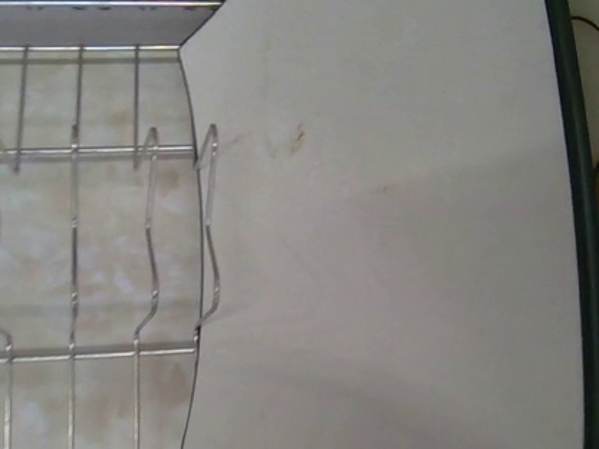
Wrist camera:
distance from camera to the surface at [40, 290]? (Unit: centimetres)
31.5 centimetres

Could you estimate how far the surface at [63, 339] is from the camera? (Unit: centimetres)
30.8 centimetres

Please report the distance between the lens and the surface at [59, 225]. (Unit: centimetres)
32.5 centimetres

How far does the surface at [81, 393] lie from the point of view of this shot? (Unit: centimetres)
30.0 centimetres

